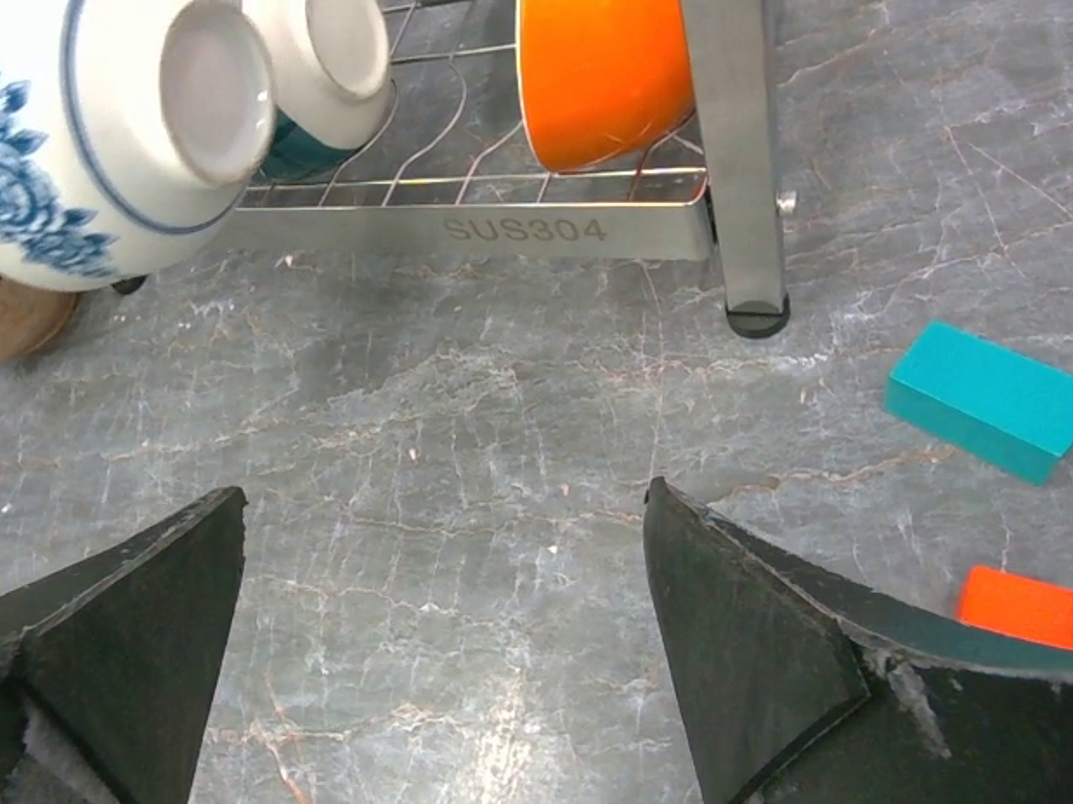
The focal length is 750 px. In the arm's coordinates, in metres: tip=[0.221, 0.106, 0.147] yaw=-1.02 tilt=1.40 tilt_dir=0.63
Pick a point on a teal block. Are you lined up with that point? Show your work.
Teal block: pixel (976, 394)
Going straight down, the gripper lands at: (612, 640)
Offset right in the picture ~ 0.123 m
Offset up in the picture ~ 0.057 m
Picture right, in the arm's axes = (cos(yaw), sin(yaw)) = (cos(-1.02), sin(-1.02)) = (0.523, -0.852)
Picture up, in the arm's axes = (-sin(yaw), cos(yaw)) = (0.852, 0.523)
Move = offset right * picture right + offset up * picture up = 0.123 * (0.523, -0.852) + 0.057 * (0.852, 0.523) = (0.113, -0.075) m
Target = tip + move = (0.221, 0.106) + (0.113, -0.075) = (0.334, 0.031) m
Length of the move = sqrt(0.113**2 + (-0.075)**2) = 0.136 m
Lined up (within 0.02 m)? 0.136 >= 0.02, so no
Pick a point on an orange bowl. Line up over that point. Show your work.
Orange bowl: pixel (598, 47)
Going straight down, the gripper lands at: (612, 640)
Offset right in the picture ~ 0.039 m
Offset up in the picture ~ 0.157 m
Picture right, in the arm's axes = (cos(yaw), sin(yaw)) = (cos(-1.02), sin(-1.02)) = (0.523, -0.852)
Picture up, in the arm's axes = (-sin(yaw), cos(yaw)) = (0.852, 0.523)
Move = offset right * picture right + offset up * picture up = 0.039 * (0.523, -0.852) + 0.157 * (0.852, 0.523) = (0.154, 0.049) m
Target = tip + move = (0.221, 0.106) + (0.154, 0.049) = (0.375, 0.155) m
Length of the move = sqrt(0.154**2 + 0.049**2) = 0.162 m
Lined up before moving (within 0.02 m)? 0.162 >= 0.02, so no
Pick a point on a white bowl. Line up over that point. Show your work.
White bowl: pixel (73, 116)
Going straight down, the gripper lands at: (612, 640)
Offset right in the picture ~ -0.072 m
Offset up in the picture ~ 0.090 m
Picture right, in the arm's axes = (cos(yaw), sin(yaw)) = (cos(-1.02), sin(-1.02)) = (0.523, -0.852)
Picture up, in the arm's axes = (-sin(yaw), cos(yaw)) = (0.852, 0.523)
Move = offset right * picture right + offset up * picture up = -0.072 * (0.523, -0.852) + 0.090 * (0.852, 0.523) = (0.039, 0.108) m
Target = tip + move = (0.221, 0.106) + (0.039, 0.108) = (0.260, 0.214) m
Length of the move = sqrt(0.039**2 + 0.108**2) = 0.115 m
Lined up before moving (within 0.02 m)? 0.115 >= 0.02, so no
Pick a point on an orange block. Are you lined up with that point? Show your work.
Orange block: pixel (1033, 610)
Going straight down, the gripper lands at: (612, 640)
Offset right in the picture ~ 0.118 m
Offset up in the picture ~ -0.007 m (as if seen from straight overhead; perspective puts the point's pixel above the landing spot)
Picture right, in the arm's axes = (cos(yaw), sin(yaw)) = (cos(-1.02), sin(-1.02)) = (0.523, -0.852)
Picture up, in the arm's axes = (-sin(yaw), cos(yaw)) = (0.852, 0.523)
Move = offset right * picture right + offset up * picture up = 0.118 * (0.523, -0.852) + (-0.007) * (0.852, 0.523) = (0.056, -0.104) m
Target = tip + move = (0.221, 0.106) + (0.056, -0.104) = (0.277, 0.002) m
Length of the move = sqrt(0.056**2 + (-0.104)**2) = 0.118 m
Lined up (within 0.02 m)? 0.118 >= 0.02, so no
